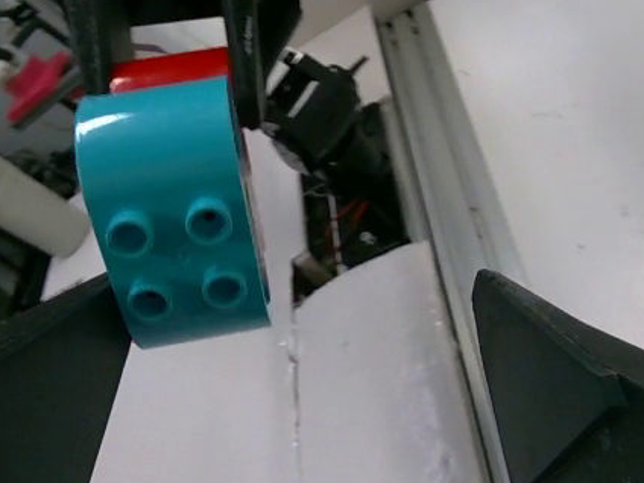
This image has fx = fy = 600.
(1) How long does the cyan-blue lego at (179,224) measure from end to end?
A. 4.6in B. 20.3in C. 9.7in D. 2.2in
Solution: D.
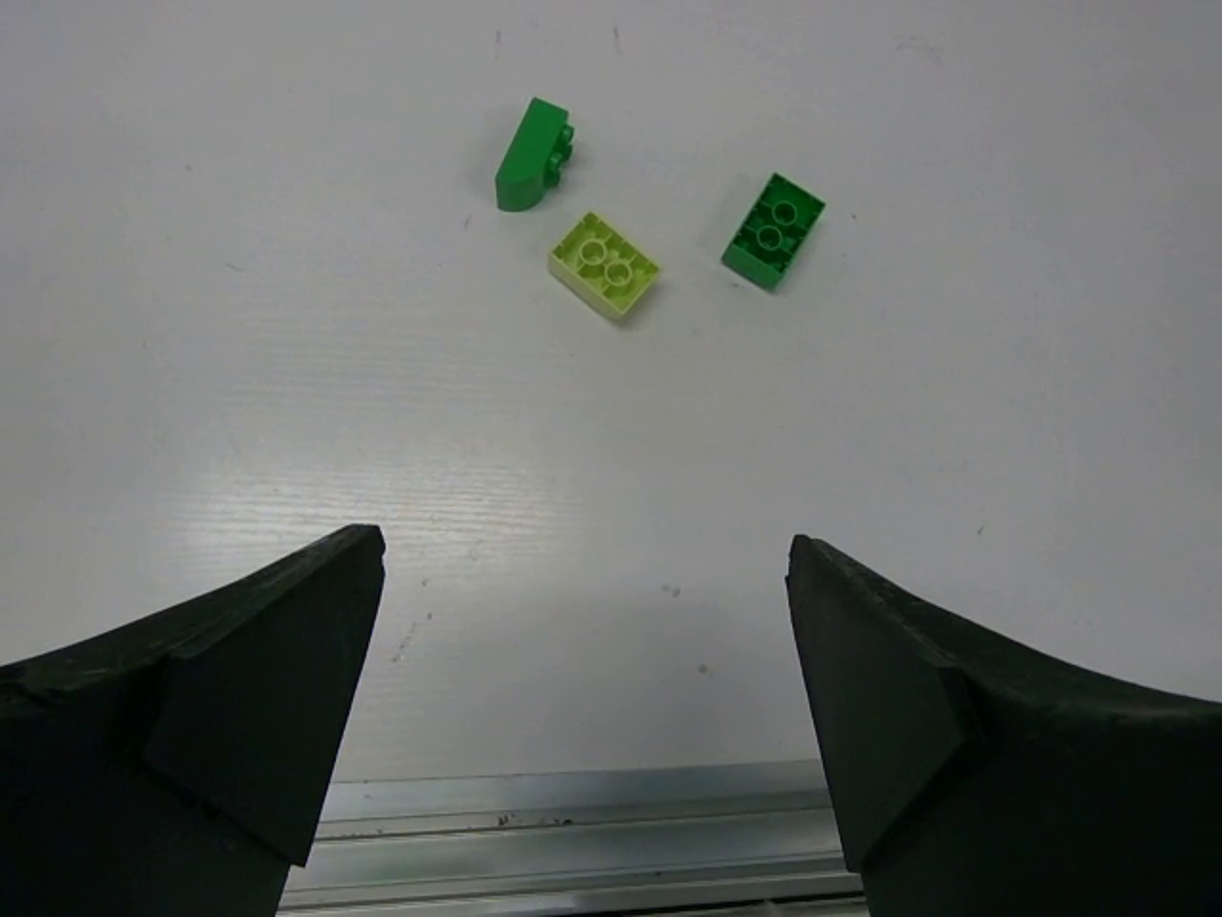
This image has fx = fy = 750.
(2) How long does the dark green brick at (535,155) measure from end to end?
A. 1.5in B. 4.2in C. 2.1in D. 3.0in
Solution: C.
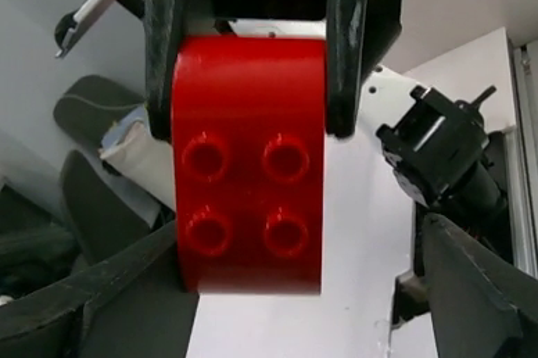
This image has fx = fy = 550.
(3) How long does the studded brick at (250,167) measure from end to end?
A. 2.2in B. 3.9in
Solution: A.
